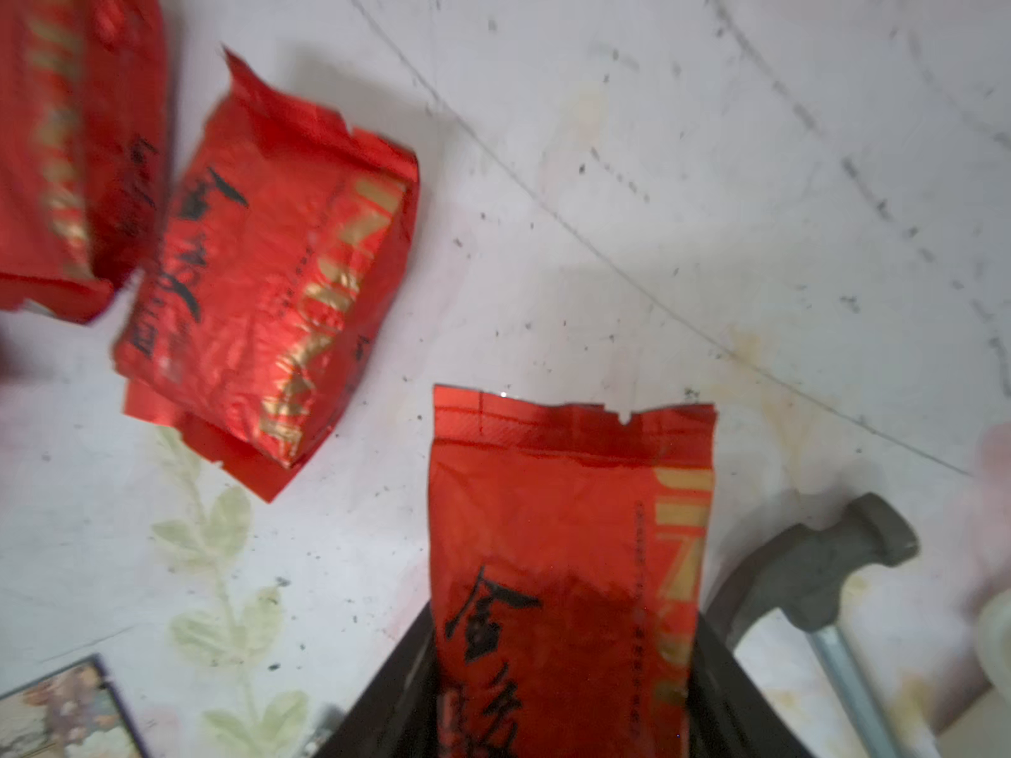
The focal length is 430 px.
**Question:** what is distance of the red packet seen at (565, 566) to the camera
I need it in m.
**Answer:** approx. 0.064m

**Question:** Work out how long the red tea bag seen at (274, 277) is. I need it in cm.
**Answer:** approx. 9.1cm

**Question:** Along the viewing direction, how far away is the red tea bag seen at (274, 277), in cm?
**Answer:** approx. 10.2cm

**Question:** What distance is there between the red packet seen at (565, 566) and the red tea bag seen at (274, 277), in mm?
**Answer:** approx. 93mm

